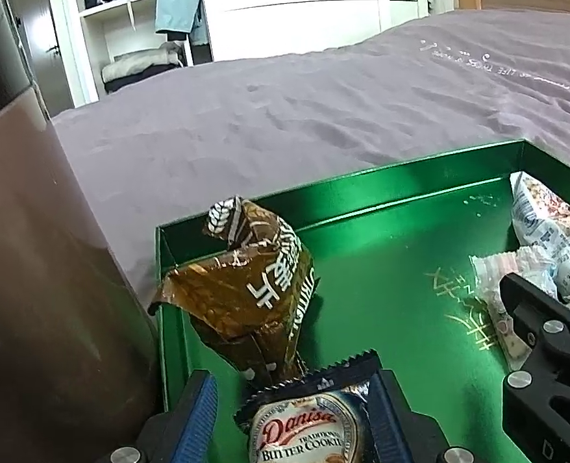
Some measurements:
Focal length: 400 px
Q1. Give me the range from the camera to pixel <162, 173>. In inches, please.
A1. about 14.2 in

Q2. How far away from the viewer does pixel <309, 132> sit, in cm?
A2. about 39.0 cm

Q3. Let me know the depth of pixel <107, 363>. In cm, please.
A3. about 12.1 cm

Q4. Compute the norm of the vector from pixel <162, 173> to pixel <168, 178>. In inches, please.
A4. about 0.6 in

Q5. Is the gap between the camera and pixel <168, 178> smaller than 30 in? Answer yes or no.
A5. yes

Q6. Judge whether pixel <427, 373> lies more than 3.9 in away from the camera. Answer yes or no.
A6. yes

